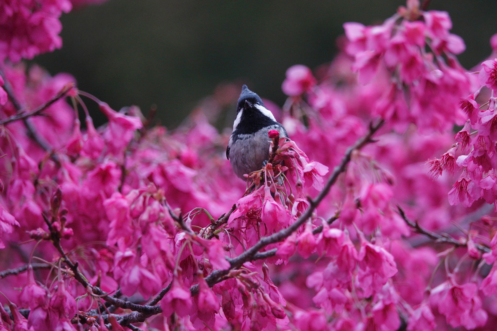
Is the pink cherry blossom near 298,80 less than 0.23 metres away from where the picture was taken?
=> No
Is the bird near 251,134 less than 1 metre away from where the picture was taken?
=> Yes
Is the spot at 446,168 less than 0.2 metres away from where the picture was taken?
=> No
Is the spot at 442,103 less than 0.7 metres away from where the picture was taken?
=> Yes
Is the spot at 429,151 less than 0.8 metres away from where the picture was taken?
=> Yes
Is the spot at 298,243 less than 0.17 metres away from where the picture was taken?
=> No
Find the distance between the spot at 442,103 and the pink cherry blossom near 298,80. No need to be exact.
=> 0.19 metres
